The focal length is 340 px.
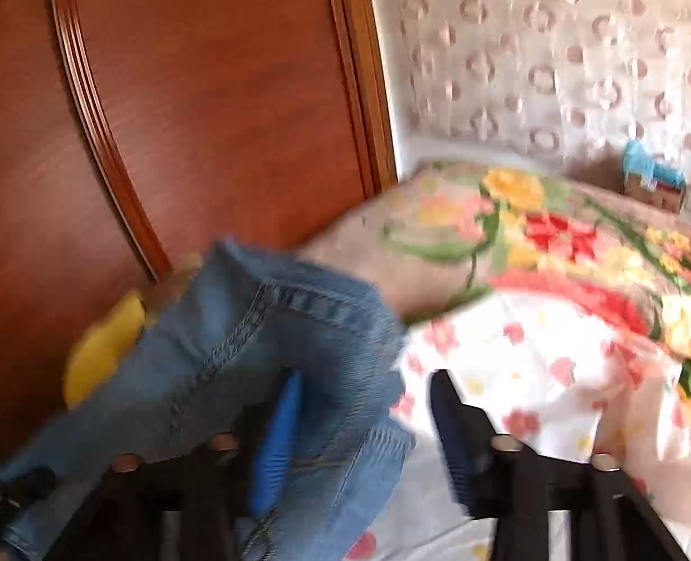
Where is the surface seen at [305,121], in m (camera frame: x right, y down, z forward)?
(-0.098, -0.383, 0.778)

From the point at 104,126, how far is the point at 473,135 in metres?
1.545

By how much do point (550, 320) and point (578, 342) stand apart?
2.34 inches

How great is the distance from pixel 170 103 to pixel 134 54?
0.406ft

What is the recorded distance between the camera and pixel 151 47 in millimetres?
434

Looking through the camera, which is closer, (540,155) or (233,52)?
(233,52)

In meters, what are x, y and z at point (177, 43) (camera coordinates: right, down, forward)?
(-0.307, -0.426, 0.468)

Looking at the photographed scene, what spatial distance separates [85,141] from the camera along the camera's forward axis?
1.382 ft

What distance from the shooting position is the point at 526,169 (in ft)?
4.724

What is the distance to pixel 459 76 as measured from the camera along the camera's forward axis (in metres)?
1.360

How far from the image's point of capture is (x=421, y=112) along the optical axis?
1.602 meters

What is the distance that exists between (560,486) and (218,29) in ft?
2.505

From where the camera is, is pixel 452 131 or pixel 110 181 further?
pixel 452 131

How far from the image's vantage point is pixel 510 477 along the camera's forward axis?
6.2 cm

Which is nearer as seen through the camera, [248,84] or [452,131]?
[248,84]

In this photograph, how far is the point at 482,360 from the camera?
0.435 meters

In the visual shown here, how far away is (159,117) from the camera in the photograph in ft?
1.666

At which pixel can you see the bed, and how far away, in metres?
(563,374), 0.403 metres
